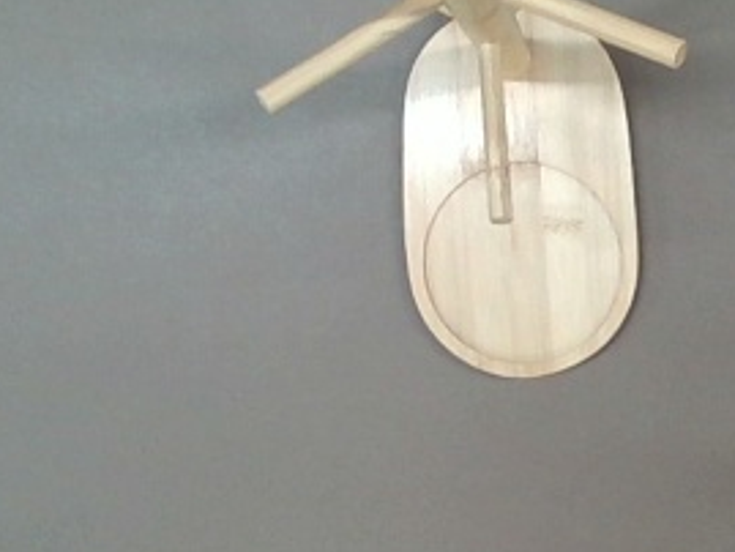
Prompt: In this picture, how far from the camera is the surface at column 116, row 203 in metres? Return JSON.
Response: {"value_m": 0.689}

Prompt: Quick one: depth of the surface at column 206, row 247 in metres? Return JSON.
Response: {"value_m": 0.680}

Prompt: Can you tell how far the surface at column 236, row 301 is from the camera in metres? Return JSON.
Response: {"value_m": 0.678}

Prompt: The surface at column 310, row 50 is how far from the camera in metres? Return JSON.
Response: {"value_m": 0.658}

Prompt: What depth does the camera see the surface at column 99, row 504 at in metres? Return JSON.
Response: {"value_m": 0.704}

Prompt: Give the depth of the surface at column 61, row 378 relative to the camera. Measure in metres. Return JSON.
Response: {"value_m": 0.704}

